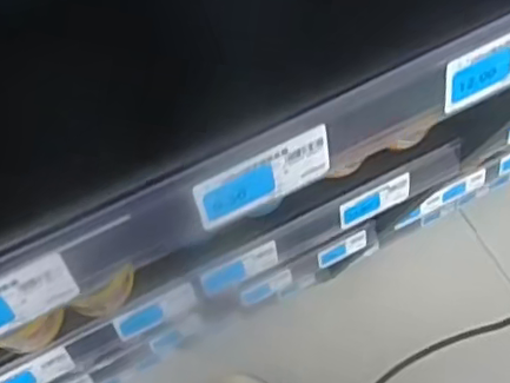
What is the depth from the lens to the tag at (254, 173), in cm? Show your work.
Edges: (197, 210), (328, 146)
Actual span parallel to the image plane ≈ 7.9 cm
Span in the image = √((328 - 197)² + (210 - 146)²) = 146 px
Focal length ≈ 670 px
Depth = focal length · actual span / span in the image = 670 · 7.9 / 146 = 36.3 cm
